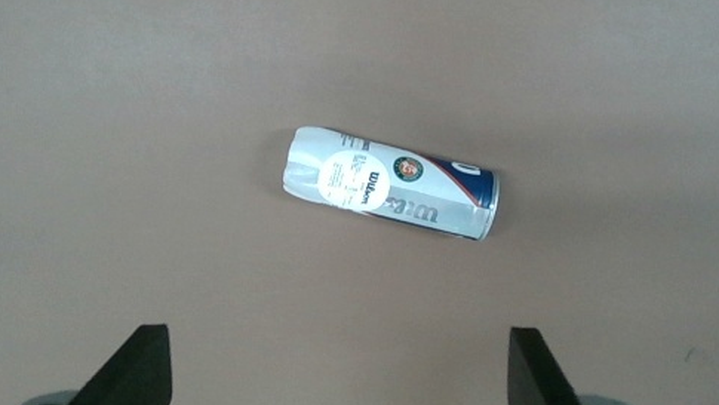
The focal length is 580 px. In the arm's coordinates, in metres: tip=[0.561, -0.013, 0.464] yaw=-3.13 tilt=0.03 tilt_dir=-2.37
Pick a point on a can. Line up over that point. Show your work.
Can: at (346, 171)
Where the gripper would land: (356, 180)
Offset right in the image ~ -0.010 m
Offset up in the image ~ 0.010 m
Image right, in the arm's axes = (cos(yaw), sin(yaw)) = (cos(-3.13), sin(-3.13)) = (-1.000, -0.012)
Image up, in the arm's axes = (-sin(yaw), cos(yaw)) = (0.012, -1.000)
Move = offset right * image right + offset up * image up = -0.010 * (-1.000, -0.012) + 0.010 * (0.012, -1.000) = (0.010, -0.010) m
Goal = tip + move = (0.561, -0.013) + (0.010, -0.010) = (0.571, -0.023) m
Distance to move = sqrt(0.010**2 + (-0.010)**2) = 0.014 m
Lined up before the move (within 0.02 m)? 0.014 < 0.02, so yes
